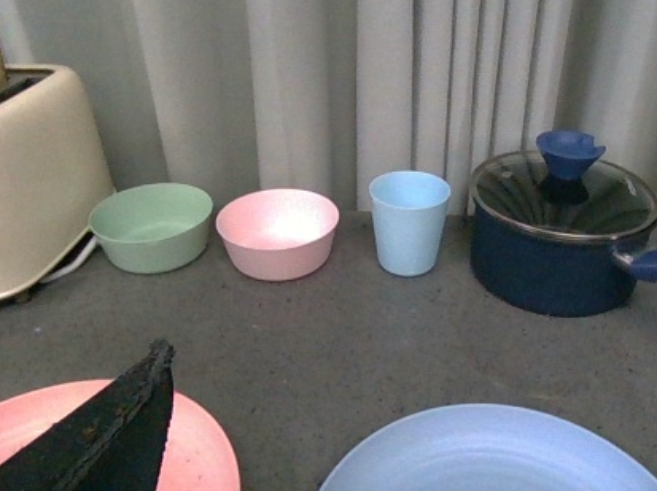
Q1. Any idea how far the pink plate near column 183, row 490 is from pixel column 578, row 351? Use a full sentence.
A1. Measured in 3D, the distance from the pink plate near column 183, row 490 to pixel column 578, row 351 is 31.8 cm.

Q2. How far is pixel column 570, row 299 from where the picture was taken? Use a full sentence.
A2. The photo places pixel column 570, row 299 at a depth of 53.0 cm.

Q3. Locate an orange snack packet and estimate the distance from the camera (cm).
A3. No orange snack packet in view, so I can't say.

